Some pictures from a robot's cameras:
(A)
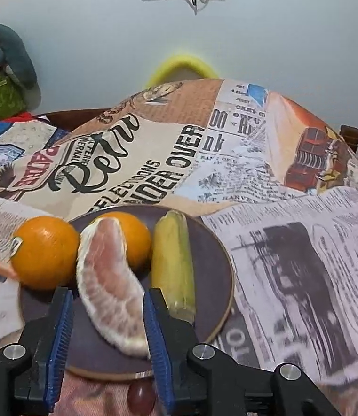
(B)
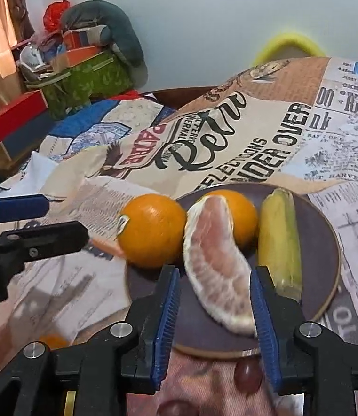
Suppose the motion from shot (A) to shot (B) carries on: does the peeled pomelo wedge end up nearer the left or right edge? Right
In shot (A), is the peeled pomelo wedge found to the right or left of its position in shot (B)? Left
